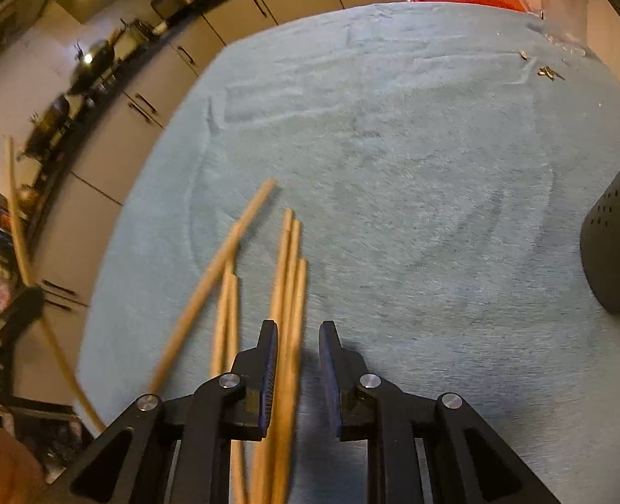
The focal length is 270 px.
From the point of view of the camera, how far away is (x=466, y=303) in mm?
125

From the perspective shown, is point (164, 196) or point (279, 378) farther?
point (164, 196)

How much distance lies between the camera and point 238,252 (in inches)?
7.58

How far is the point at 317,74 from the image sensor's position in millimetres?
253

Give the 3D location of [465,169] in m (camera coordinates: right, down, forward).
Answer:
(0.104, -0.055, 0.153)

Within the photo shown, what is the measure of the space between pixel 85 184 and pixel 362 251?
960mm

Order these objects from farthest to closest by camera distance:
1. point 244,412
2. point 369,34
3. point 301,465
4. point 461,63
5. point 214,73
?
point 214,73
point 369,34
point 461,63
point 301,465
point 244,412

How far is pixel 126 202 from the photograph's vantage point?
11.76 inches

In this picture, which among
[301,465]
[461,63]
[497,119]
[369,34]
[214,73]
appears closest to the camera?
[301,465]

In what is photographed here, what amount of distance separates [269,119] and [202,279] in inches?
6.59

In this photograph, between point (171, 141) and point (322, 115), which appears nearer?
point (322, 115)

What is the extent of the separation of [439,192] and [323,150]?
95 mm

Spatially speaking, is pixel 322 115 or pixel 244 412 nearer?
pixel 244 412

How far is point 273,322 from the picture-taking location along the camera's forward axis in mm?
118

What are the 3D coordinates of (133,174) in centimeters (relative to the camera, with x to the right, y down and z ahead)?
(-66.9, -30.0, 83.7)

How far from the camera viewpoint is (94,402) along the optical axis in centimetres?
19.3

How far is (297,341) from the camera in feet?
0.483

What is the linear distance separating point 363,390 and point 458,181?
0.464 ft

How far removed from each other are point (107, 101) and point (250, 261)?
102.2 centimetres

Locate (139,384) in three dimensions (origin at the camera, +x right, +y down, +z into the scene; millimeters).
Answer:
(-147, 116, 179)

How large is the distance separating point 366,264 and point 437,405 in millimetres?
96

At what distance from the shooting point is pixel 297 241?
17.6 centimetres

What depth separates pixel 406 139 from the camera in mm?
178
